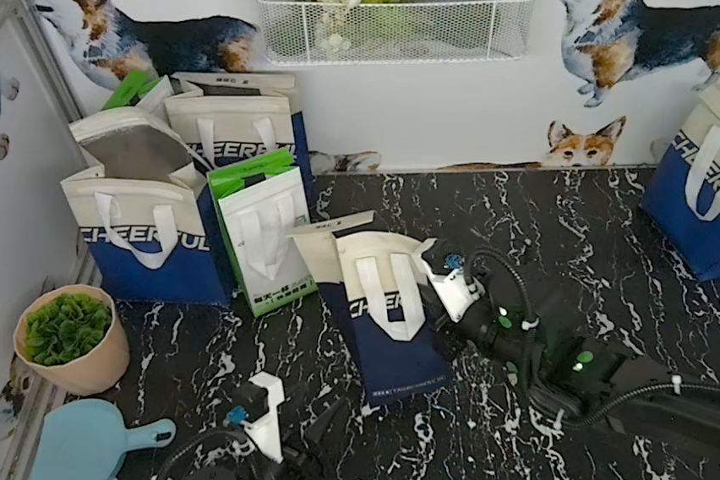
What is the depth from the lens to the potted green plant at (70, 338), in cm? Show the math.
Real size ~ 15.9 cm
Edges: (70, 283), (70, 393)
Size in pixels = 393 - 283 = 110 px
Focal length ~ 630 px
Distance = focal length * real size / size in pixels = 630 * 15.9 / 110 = 91.1 cm
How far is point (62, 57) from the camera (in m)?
1.06
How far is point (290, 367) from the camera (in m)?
0.98
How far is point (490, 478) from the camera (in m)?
0.87
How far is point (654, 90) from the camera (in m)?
1.14
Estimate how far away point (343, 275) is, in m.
0.79
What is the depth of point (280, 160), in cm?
88.5
